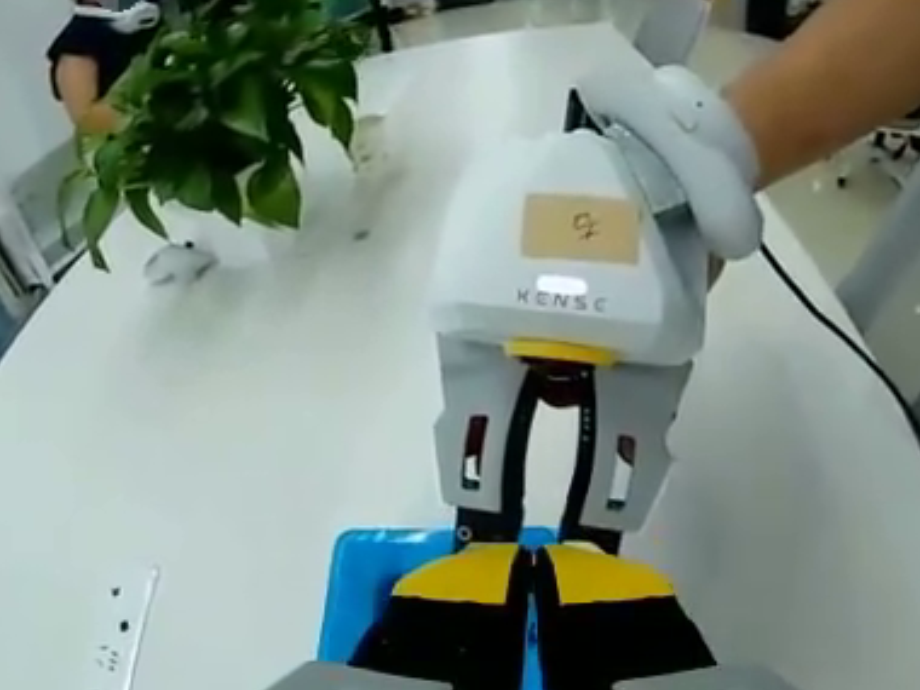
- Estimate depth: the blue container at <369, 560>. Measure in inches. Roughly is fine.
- Somewhere near 10in.
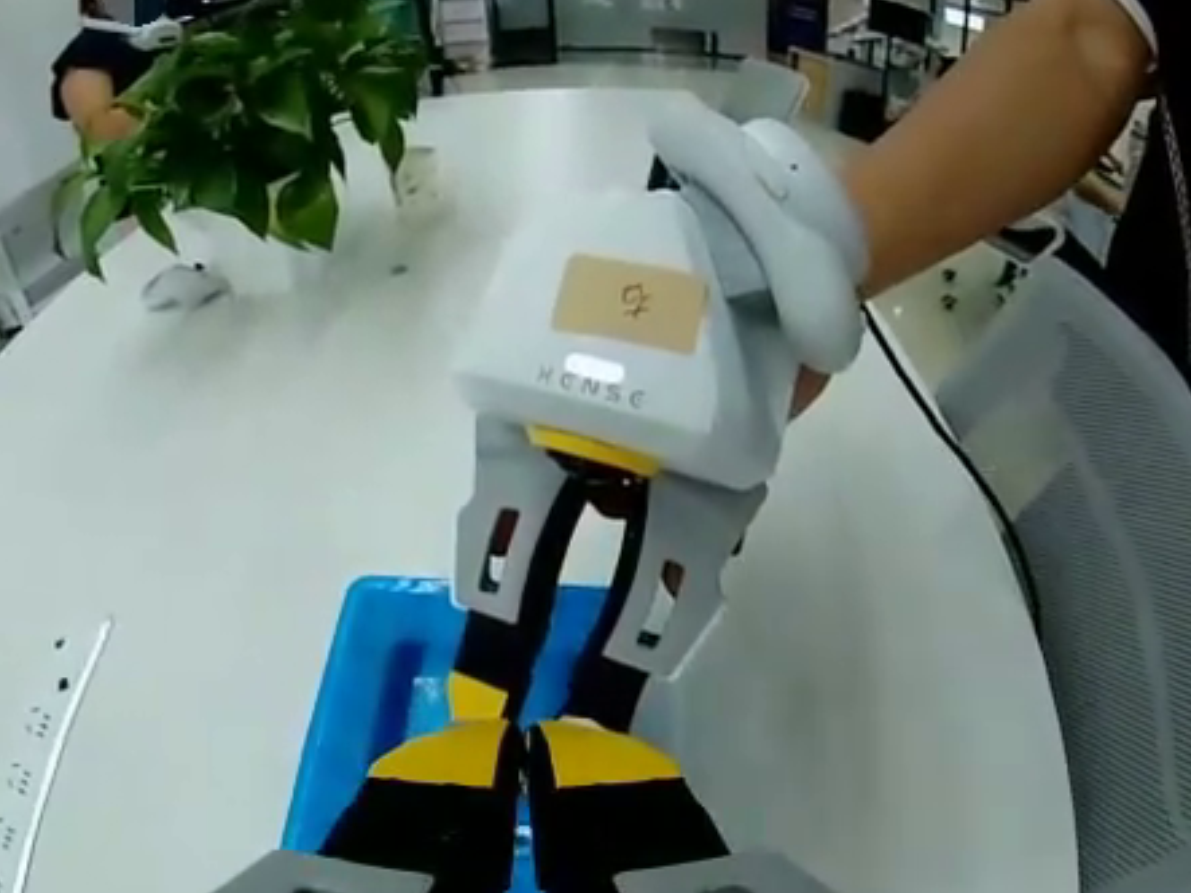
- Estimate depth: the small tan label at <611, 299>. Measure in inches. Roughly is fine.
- Somewhere near 4in.
